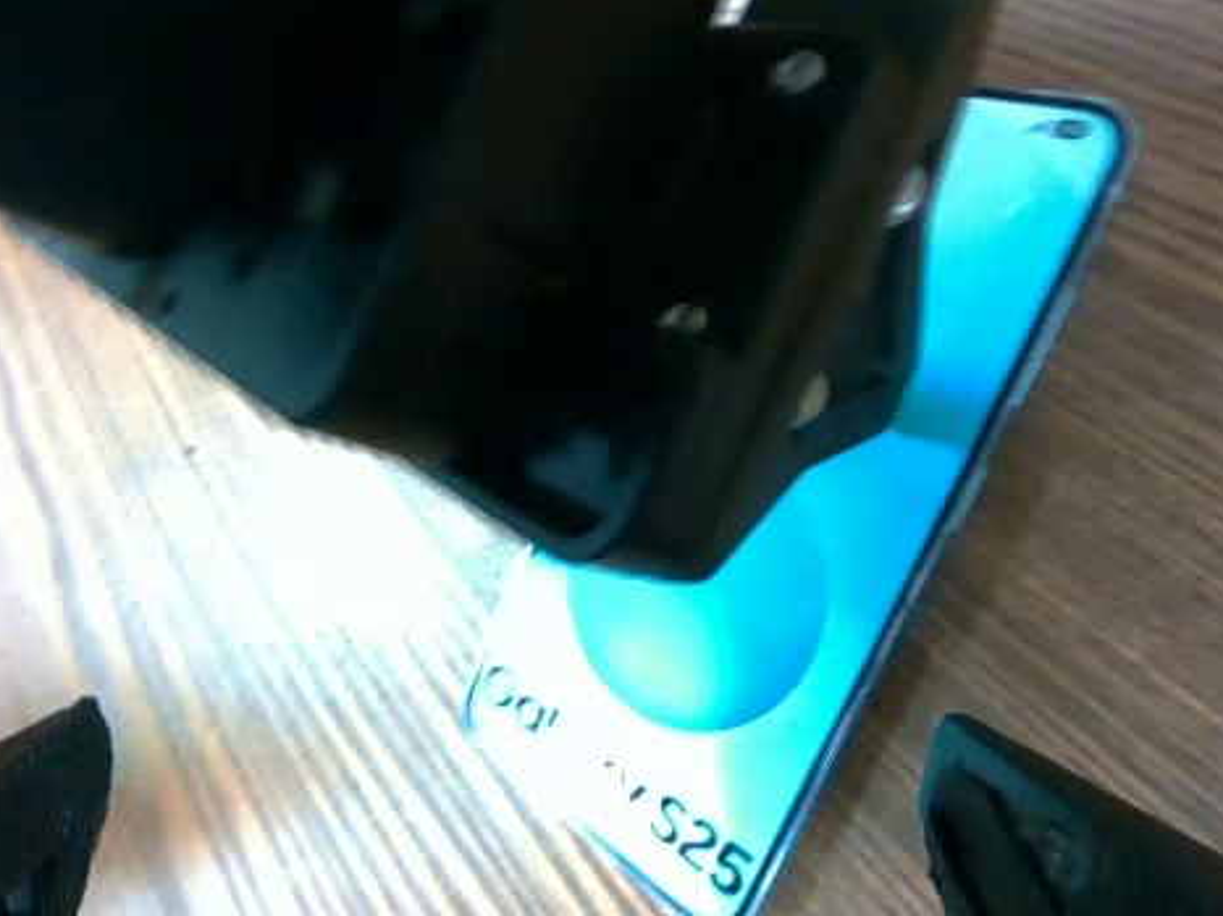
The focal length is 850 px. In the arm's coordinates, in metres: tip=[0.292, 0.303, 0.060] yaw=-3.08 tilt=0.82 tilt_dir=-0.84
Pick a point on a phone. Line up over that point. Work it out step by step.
Phone: at (657, 730)
Where the gripper would land: (731, 698)
Gap right in the picture ≈ -0.015 m
Gap up in the picture ≈ -0.007 m
Picture right, in the arm's axes = (cos(yaw), sin(yaw)) = (cos(-3.08), sin(-3.08)) = (-0.998, -0.062)
Picture up, in the arm's axes = (-sin(yaw), cos(yaw)) = (0.062, -0.998)
Move = gap right × picture right + gap up × picture up = -0.015 × (-0.998, -0.062) + (-0.007) × (0.062, -0.998) = (0.015, 0.008) m
New position = tip + move = (0.292, 0.303) + (0.015, 0.008) = (0.307, 0.311) m
Distance to move = √(0.015² + 0.008²) = 0.017 m
Lined up before the move (within 0.02 m)? 0.017 < 0.02, so yes
